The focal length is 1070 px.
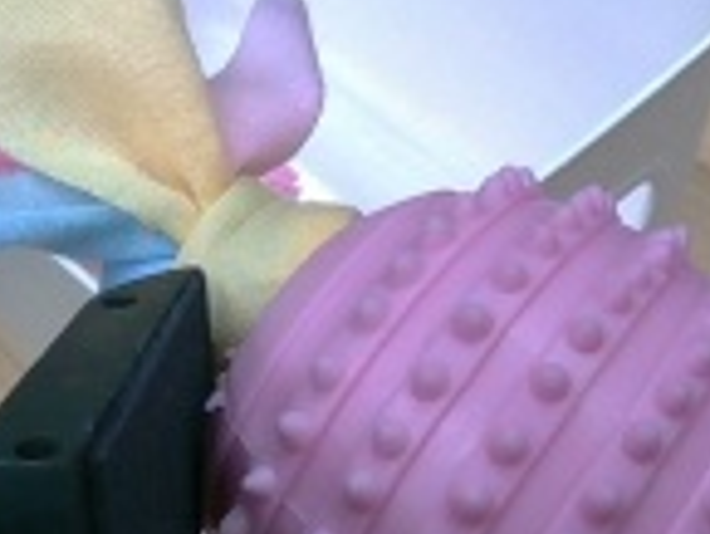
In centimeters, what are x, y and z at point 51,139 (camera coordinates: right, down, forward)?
(-3.0, -1.3, 10.8)

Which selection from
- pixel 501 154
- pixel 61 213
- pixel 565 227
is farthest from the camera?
pixel 501 154

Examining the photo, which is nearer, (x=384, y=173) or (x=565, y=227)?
(x=565, y=227)

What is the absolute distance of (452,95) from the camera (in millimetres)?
381

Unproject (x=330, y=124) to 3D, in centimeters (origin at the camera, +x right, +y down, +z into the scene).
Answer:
(-0.9, -5.5, 41.7)

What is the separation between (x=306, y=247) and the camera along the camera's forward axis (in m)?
0.103

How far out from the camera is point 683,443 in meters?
0.083

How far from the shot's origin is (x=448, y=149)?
1.290 ft

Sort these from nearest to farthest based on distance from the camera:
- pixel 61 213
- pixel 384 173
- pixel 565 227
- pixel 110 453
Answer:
pixel 110 453 → pixel 565 227 → pixel 61 213 → pixel 384 173

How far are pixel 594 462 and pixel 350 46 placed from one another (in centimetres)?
34.9

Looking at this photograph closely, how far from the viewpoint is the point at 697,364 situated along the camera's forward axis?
8.4 cm

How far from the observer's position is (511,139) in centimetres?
36.5

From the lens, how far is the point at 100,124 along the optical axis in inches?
4.29

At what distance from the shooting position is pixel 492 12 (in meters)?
0.345

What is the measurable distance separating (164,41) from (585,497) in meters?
0.063

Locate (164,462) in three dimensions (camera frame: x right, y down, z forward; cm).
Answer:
(-1.5, 1.6, 8.5)

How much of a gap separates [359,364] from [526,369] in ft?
0.044

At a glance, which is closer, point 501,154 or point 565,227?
point 565,227

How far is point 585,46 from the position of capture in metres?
0.319

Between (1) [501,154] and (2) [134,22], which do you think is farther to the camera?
(1) [501,154]

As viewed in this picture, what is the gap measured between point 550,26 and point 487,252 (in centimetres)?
25.3

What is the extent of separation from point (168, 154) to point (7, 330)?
277 mm
